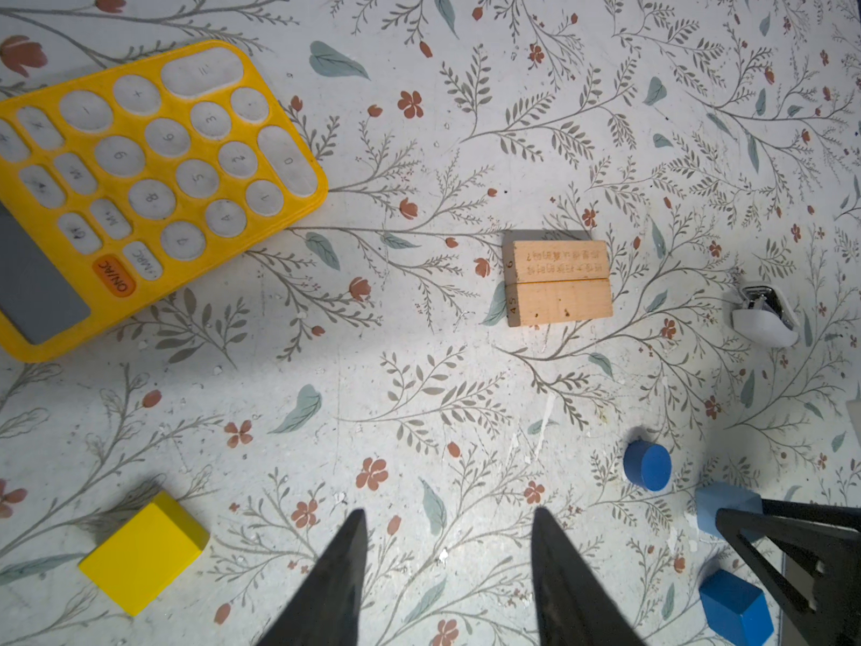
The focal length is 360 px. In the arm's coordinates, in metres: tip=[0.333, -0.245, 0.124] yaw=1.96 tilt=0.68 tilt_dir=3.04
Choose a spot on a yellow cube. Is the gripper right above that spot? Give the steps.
Yellow cube: pixel (143, 553)
Spot straight below the gripper: (370, 449)
Gap right in the picture ≈ -0.093 m
Gap up in the picture ≈ -0.028 m
Picture right, in the arm's axes = (cos(yaw), sin(yaw)) = (cos(1.96), sin(1.96)) = (-0.379, 0.925)
Picture up, in the arm's axes = (-sin(yaw), cos(yaw)) = (-0.925, -0.379)
Move = gap right × picture right + gap up × picture up = -0.093 × (-0.379, 0.925) + (-0.028) × (-0.925, -0.379) = (0.061, -0.075) m
Target = tip + move = (0.333, -0.245) + (0.061, -0.075) = (0.394, -0.320) m
Length of the move = √(0.061² + (-0.075)²) = 0.097 m
Lined up (within 0.02 m)? 0.097 ≥ 0.02, so no
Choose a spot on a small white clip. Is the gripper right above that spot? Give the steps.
Small white clip: pixel (764, 325)
Spot straight below the gripper: (370, 449)
Gap right in the picture ≈ 0.311 m
Gap up in the picture ≈ 0.073 m
Picture right, in the arm's axes = (cos(yaw), sin(yaw)) = (cos(1.96), sin(1.96)) = (-0.379, 0.925)
Picture up, in the arm's axes = (-sin(yaw), cos(yaw)) = (-0.925, -0.379)
Move = gap right × picture right + gap up × picture up = 0.311 × (-0.379, 0.925) + 0.073 × (-0.925, -0.379) = (-0.185, 0.260) m
Target = tip + move = (0.333, -0.245) + (-0.185, 0.260) = (0.148, 0.015) m
Length of the move = √((-0.185)² + 0.260²) = 0.319 m
Lined up (within 0.02 m)? 0.319 ≥ 0.02, so no
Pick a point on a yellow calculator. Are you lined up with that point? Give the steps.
Yellow calculator: pixel (114, 167)
Spot straight below the gripper: (370, 449)
Gap right in the picture ≈ -0.112 m
Gap up in the picture ≈ 0.119 m
Picture right, in the arm's axes = (cos(yaw), sin(yaw)) = (cos(1.96), sin(1.96)) = (-0.379, 0.925)
Picture up, in the arm's axes = (-sin(yaw), cos(yaw)) = (-0.925, -0.379)
Move = gap right × picture right + gap up × picture up = -0.112 × (-0.379, 0.925) + 0.119 × (-0.925, -0.379) = (-0.068, -0.149) m
Target = tip + move = (0.333, -0.245) + (-0.068, -0.149) = (0.265, -0.394) m
Length of the move = √((-0.068)² + (-0.149)²) = 0.164 m
Lined up (within 0.02 m)? 0.164 ≥ 0.02, so no
